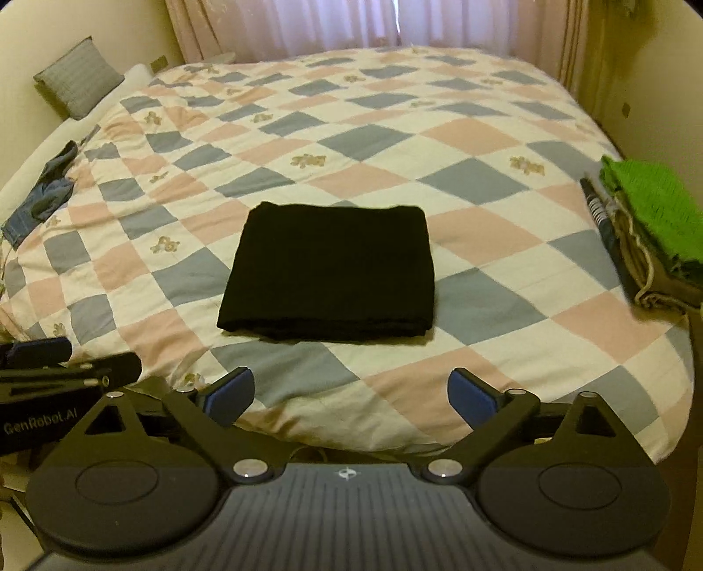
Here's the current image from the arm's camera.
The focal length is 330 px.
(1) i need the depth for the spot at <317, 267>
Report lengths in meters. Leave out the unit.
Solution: 0.465
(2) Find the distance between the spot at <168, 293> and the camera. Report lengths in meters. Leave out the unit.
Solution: 0.532
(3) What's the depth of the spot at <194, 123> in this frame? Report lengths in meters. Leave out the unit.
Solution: 0.950
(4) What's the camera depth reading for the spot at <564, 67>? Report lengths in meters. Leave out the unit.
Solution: 1.252
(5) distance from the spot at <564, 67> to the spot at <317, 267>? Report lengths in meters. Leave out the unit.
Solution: 2.037
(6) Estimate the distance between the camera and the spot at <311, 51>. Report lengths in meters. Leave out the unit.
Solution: 1.590
